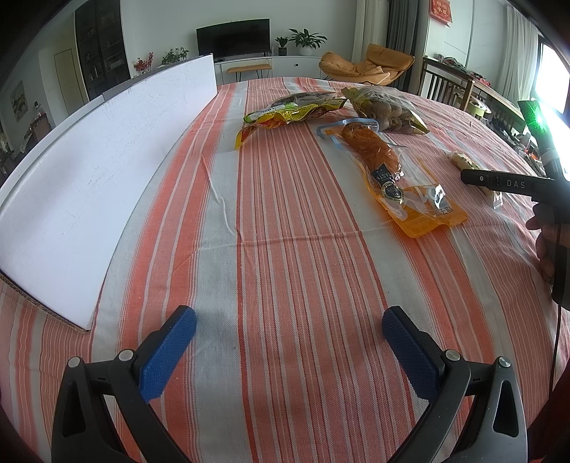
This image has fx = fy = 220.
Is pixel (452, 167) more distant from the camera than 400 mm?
No.
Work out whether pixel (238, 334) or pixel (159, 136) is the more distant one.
pixel (159, 136)
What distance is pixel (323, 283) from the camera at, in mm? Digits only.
127
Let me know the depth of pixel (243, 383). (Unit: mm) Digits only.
94
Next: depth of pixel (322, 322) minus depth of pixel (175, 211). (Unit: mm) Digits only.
-51
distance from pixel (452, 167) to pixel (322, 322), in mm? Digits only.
260
